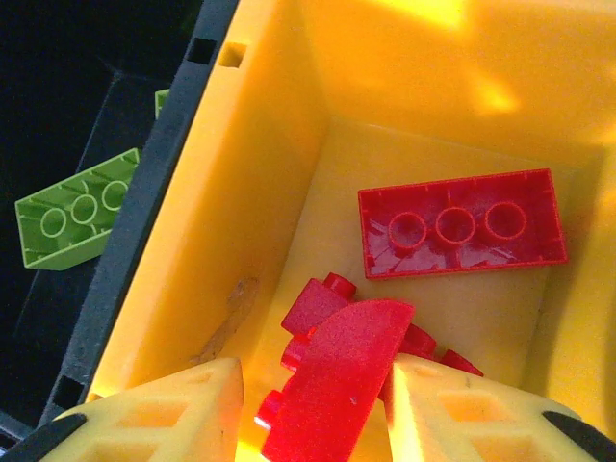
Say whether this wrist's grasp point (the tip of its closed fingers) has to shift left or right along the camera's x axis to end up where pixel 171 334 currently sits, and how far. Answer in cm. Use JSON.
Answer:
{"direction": "left", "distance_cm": 3.4}

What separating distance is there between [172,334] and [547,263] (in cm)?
11.3

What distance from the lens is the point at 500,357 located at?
0.443ft

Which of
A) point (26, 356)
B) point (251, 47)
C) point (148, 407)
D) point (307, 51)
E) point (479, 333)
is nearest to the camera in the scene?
point (148, 407)

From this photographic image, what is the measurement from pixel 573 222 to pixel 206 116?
0.409ft

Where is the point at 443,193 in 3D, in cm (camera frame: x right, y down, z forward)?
(4.6, -1.3, 12.9)

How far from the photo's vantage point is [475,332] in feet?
0.453

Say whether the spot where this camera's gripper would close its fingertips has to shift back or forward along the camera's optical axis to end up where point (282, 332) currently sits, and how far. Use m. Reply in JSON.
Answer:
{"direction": "forward", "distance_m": 0.059}

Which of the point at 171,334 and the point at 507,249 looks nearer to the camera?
the point at 171,334

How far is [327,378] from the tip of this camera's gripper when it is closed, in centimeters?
1.0

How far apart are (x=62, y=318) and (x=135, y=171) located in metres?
0.126

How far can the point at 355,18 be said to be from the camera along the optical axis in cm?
9.9

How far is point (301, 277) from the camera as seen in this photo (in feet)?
0.506

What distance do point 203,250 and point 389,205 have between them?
6.8 cm

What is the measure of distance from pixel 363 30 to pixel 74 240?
14.5cm

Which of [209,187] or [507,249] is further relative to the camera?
[507,249]

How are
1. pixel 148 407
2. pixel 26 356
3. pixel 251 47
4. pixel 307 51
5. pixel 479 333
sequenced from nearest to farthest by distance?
pixel 148 407, pixel 251 47, pixel 307 51, pixel 479 333, pixel 26 356

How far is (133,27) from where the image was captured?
5.79 inches

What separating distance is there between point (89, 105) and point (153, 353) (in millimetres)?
156

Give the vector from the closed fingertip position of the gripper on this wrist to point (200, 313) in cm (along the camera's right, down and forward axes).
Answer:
(-3.0, -1.4, 0.7)

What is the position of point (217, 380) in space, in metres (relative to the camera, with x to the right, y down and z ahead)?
(-0.019, 0.031, 0.077)

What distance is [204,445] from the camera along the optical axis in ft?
0.208

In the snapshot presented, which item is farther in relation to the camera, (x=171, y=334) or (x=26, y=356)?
(x=26, y=356)

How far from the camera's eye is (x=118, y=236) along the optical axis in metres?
0.091

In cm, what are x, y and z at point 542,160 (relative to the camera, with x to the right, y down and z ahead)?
(8.6, -2.6, 13.7)

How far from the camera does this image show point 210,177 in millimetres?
88

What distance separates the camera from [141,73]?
0.619ft
